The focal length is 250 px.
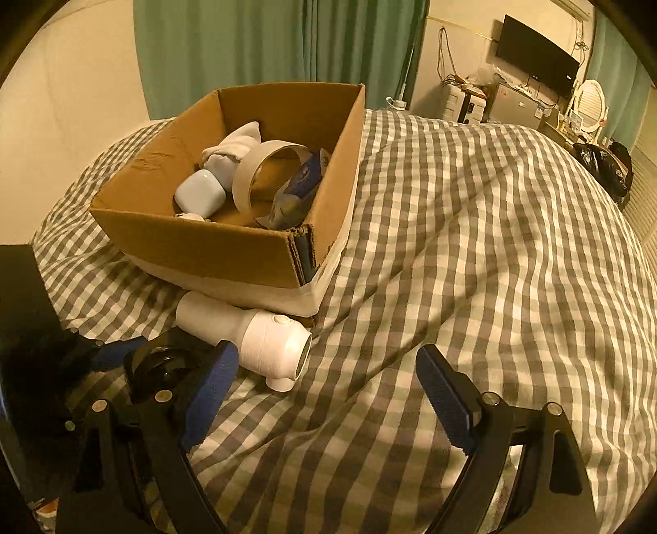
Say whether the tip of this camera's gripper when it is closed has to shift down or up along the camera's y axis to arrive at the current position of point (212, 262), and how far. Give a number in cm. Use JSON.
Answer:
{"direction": "up", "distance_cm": 4.4}

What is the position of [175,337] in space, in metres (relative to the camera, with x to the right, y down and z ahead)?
(-0.112, 0.046, 0.158)

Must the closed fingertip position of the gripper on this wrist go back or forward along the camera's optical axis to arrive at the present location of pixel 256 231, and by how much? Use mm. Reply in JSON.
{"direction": "back", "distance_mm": 32}

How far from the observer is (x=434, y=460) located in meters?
0.09

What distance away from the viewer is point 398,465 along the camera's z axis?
3.43 inches

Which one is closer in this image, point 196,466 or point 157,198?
point 196,466

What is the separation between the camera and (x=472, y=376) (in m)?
0.12

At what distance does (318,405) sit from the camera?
15.1 centimetres

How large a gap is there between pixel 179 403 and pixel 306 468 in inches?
2.78

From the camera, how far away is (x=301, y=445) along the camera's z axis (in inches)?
4.29

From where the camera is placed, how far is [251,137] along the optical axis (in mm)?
257

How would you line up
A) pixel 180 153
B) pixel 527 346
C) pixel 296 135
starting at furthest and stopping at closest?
pixel 296 135, pixel 180 153, pixel 527 346

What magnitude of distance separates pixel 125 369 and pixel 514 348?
26.2 centimetres

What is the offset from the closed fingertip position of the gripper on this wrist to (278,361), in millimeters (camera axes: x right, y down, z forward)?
(-30, 14, 14)

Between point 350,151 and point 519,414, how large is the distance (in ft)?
0.56

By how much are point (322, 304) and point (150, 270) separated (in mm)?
148

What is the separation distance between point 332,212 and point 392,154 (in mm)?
207

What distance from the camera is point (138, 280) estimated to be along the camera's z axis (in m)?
0.20

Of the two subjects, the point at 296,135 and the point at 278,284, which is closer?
the point at 278,284

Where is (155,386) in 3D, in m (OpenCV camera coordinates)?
(-0.111, 0.072, 0.124)

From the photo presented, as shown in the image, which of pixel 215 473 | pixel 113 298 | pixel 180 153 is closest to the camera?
pixel 215 473

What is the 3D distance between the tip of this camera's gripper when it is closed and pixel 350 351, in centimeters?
4.5

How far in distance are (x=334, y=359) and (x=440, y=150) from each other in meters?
0.26

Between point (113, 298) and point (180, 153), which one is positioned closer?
point (113, 298)

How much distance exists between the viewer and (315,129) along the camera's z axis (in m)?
0.26

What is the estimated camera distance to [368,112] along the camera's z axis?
1.202ft

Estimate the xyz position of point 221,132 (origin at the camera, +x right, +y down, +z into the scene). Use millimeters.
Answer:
(-137, -184, 269)
